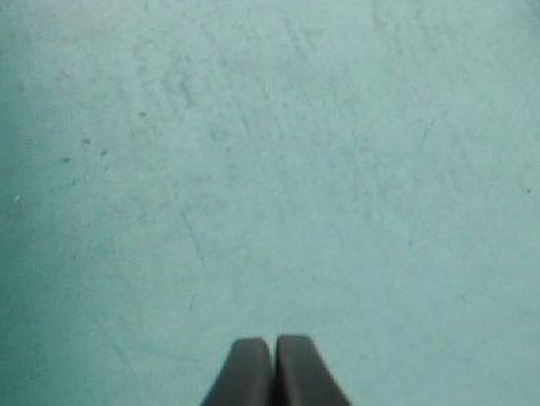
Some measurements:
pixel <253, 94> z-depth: 339 mm
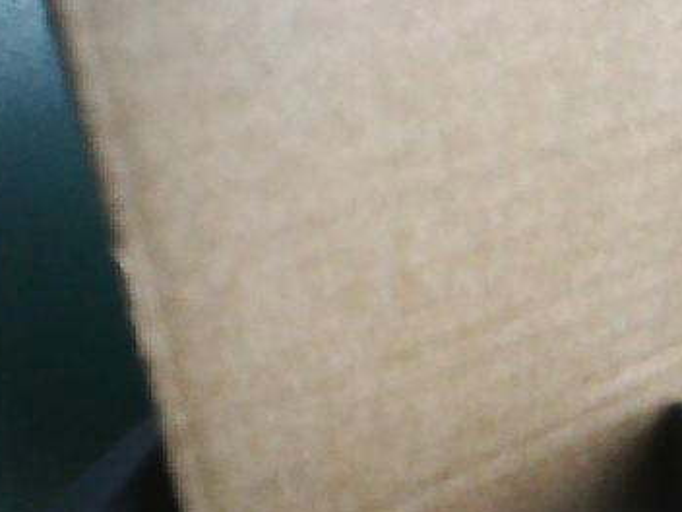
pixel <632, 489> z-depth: 115 mm
